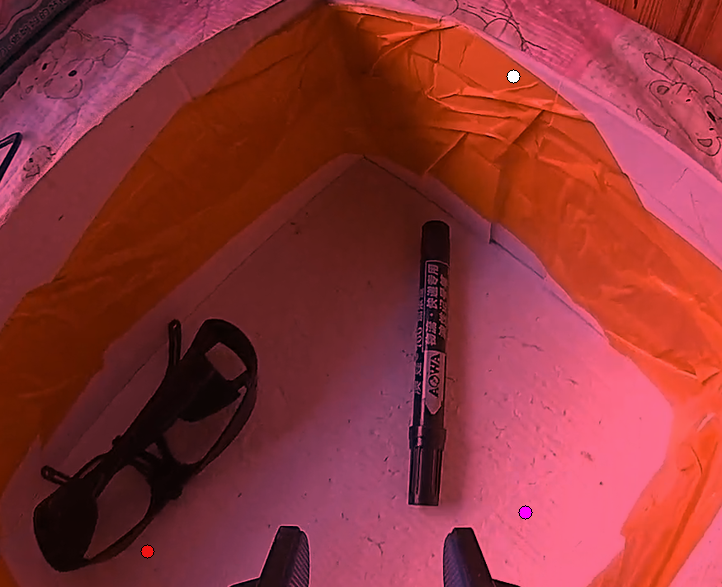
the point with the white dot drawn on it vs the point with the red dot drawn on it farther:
the point with the red dot drawn on it
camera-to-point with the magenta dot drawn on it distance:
8 inches
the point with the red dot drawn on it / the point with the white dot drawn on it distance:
10 inches
